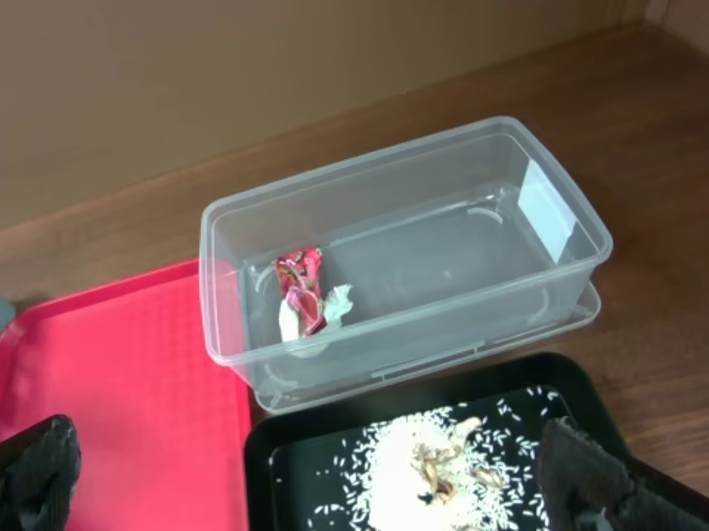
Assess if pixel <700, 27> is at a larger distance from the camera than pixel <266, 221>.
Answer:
Yes
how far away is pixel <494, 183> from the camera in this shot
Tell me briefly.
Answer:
Close to 20.4 inches.
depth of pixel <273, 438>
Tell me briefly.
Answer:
Close to 15.6 inches.
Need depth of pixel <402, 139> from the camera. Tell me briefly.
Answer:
I'd say 24.8 inches.
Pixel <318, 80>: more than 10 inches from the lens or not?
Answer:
Yes
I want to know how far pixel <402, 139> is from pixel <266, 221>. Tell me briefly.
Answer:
Looks like 9.5 inches.
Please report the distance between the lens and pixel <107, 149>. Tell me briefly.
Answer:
24.3 inches, roughly.
